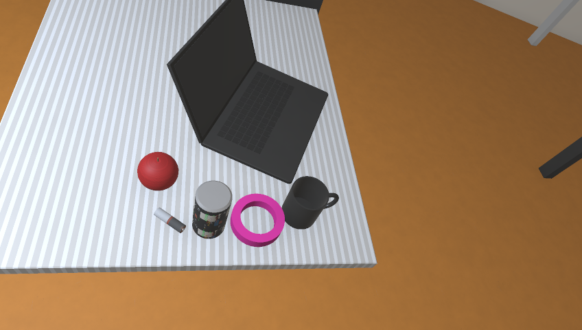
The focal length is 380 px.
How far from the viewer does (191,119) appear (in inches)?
32.43

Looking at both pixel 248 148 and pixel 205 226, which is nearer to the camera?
pixel 205 226

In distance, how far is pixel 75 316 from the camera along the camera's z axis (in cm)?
116.2

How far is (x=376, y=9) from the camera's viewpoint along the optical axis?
8.728 ft

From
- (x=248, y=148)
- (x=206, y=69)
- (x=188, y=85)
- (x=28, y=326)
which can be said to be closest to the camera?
(x=188, y=85)

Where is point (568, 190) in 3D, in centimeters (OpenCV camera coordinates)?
(152.3, 14.1, 209.2)

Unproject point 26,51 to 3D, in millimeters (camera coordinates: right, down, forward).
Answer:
(-1165, -497, 1679)

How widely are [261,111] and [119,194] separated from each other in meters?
0.394

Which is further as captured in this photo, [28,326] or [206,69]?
[28,326]

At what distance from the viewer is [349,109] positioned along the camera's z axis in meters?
2.007

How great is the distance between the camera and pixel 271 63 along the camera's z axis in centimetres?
111.3

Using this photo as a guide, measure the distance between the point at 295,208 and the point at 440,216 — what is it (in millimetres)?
1202

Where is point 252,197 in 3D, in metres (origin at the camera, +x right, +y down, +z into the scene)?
(-0.083, 0.070, 0.815)

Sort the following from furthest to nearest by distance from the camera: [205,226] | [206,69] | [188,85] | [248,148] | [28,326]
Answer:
1. [28,326]
2. [248,148]
3. [206,69]
4. [188,85]
5. [205,226]

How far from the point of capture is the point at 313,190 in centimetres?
83.5

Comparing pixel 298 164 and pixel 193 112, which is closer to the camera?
pixel 193 112

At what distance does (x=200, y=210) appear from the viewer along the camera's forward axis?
678mm

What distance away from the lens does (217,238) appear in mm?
769

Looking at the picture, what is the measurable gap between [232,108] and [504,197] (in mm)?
1600

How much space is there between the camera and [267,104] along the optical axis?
996 mm

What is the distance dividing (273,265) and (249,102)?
0.427 metres

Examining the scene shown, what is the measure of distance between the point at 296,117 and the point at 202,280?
69.1cm

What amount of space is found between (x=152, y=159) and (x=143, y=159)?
22 mm
